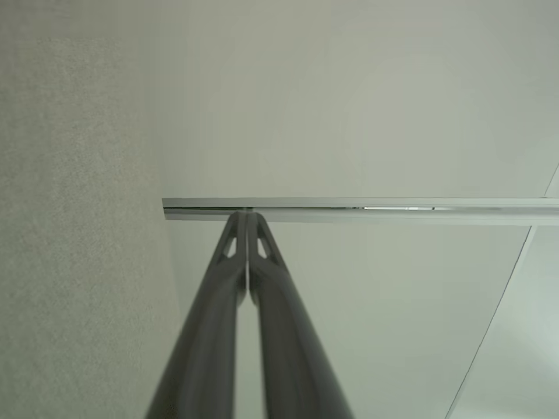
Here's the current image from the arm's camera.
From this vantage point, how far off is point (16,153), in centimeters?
14.9 centimeters
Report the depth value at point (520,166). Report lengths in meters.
0.706 meters
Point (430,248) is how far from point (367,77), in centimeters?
45.8 centimeters
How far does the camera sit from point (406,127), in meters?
0.678 meters
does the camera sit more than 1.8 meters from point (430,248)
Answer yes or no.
No
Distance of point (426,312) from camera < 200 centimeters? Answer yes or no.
Yes
